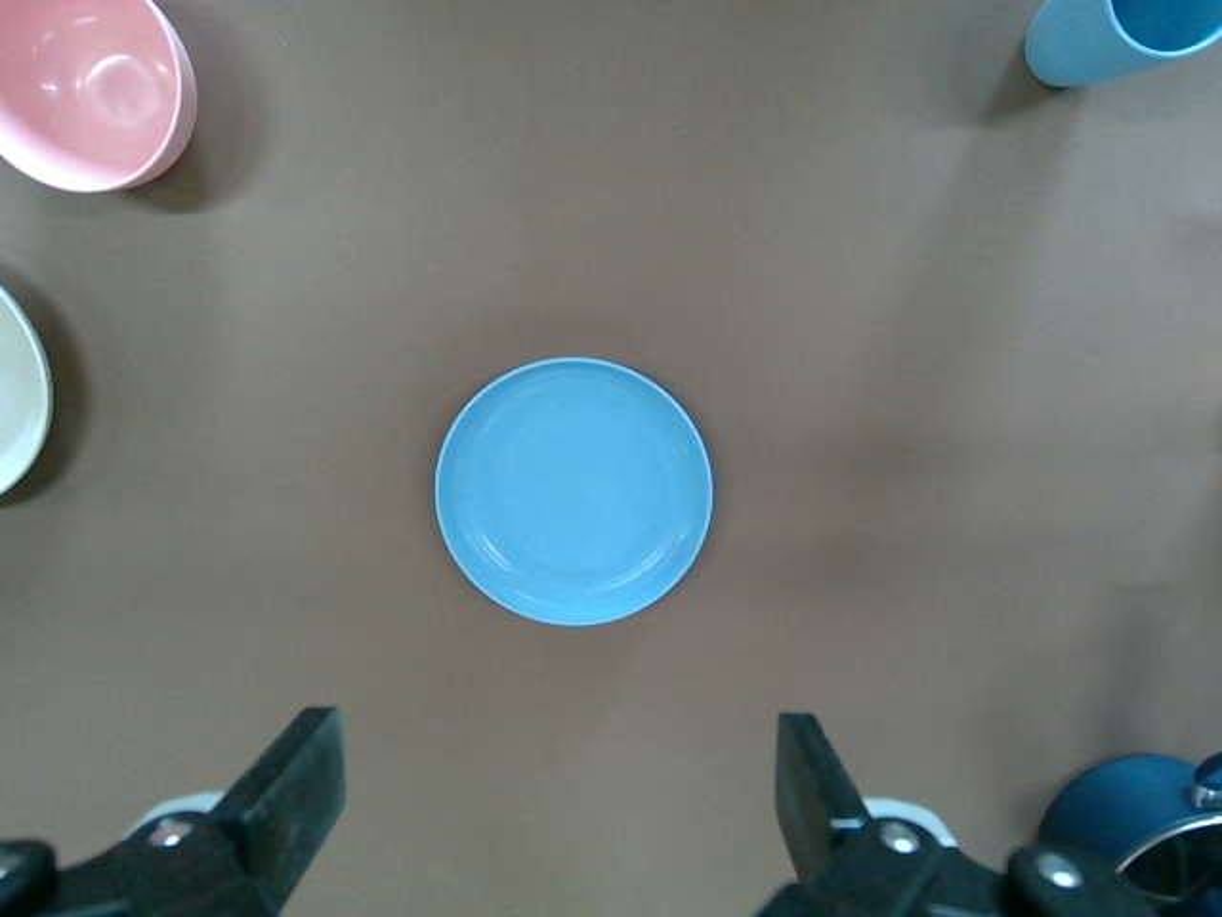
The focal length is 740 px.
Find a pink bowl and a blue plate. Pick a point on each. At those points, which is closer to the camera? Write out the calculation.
Pink bowl: at (96, 71), depth ≈ 48.5 cm
Blue plate: at (575, 476), depth ≈ 54.5 cm
Comparison: 48.5 < 54.5
Answer: pink bowl
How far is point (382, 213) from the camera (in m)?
0.51
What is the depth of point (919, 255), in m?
0.51
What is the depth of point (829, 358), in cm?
53.0
